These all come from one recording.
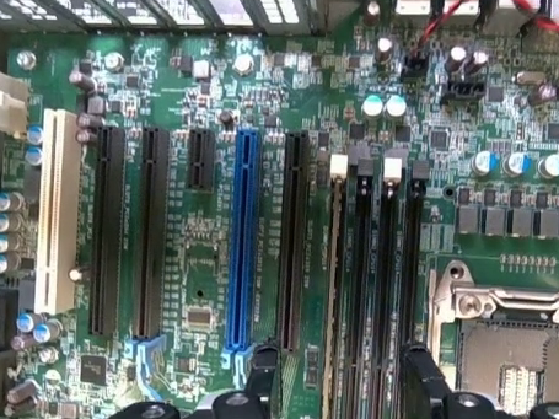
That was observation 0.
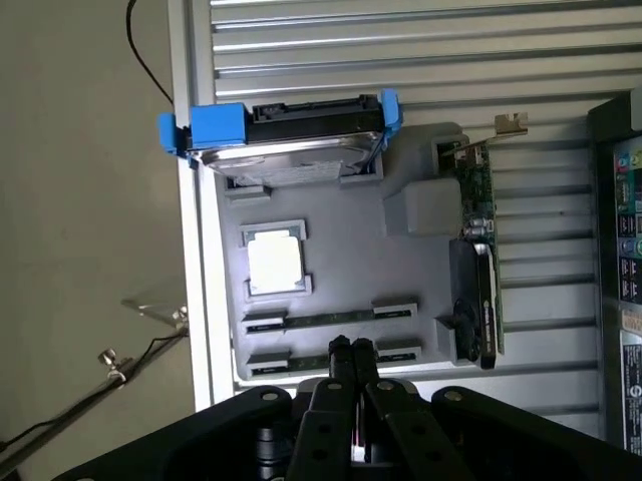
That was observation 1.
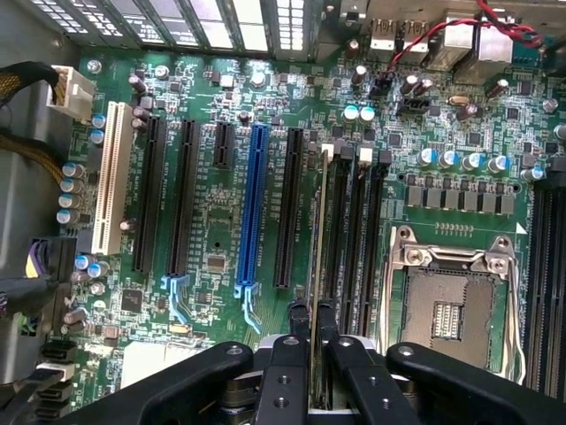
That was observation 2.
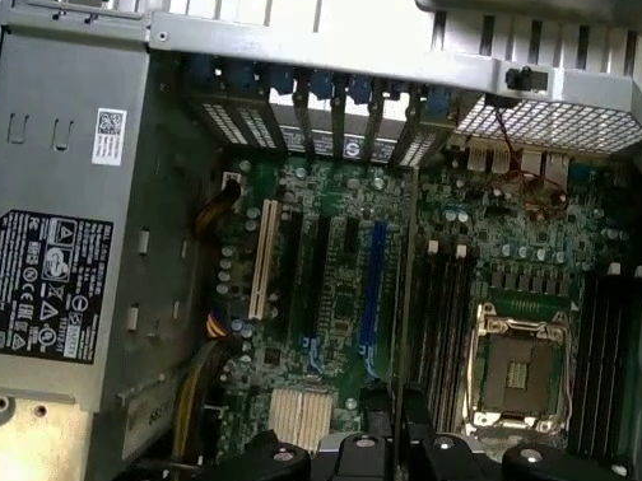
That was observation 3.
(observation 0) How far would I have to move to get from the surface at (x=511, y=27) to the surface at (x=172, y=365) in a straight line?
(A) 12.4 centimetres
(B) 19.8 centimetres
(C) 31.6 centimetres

(B)

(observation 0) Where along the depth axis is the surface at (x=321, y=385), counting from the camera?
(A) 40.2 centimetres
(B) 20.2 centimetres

(B)

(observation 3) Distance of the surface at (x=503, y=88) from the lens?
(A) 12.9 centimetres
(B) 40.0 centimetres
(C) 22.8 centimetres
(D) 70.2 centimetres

(C)

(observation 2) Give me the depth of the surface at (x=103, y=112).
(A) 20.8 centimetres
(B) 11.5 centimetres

(A)

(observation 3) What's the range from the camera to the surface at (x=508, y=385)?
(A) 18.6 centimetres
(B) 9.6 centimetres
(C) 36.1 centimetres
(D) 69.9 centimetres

(C)

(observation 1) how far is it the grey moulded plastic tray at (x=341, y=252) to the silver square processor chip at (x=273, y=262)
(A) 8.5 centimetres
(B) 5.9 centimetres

(B)

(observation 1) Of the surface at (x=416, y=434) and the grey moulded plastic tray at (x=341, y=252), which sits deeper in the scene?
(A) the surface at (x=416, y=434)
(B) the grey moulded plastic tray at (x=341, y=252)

(B)

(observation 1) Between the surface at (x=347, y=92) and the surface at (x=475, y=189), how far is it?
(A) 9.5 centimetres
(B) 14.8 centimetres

(B)

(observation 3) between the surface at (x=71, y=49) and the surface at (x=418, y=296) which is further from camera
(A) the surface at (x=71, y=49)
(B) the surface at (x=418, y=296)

(B)

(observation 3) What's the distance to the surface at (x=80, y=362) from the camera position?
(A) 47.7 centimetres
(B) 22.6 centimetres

(B)

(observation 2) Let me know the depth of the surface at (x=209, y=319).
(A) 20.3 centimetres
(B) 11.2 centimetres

(A)

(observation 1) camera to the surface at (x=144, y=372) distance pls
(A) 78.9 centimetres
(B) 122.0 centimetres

(B)

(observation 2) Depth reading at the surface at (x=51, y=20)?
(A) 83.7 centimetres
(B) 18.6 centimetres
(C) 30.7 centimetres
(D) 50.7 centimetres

(B)

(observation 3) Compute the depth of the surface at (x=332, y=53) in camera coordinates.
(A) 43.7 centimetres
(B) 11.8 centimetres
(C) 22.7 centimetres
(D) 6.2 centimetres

(C)

